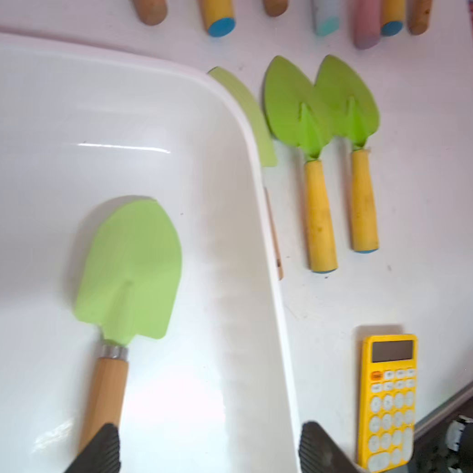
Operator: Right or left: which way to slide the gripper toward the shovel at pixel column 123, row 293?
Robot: left
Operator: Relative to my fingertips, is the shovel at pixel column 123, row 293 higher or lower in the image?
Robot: higher
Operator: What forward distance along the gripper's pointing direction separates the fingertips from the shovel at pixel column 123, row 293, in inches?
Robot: 4.8
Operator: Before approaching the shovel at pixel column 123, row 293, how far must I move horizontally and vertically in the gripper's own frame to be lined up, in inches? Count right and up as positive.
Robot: (-2.4, -0.9)
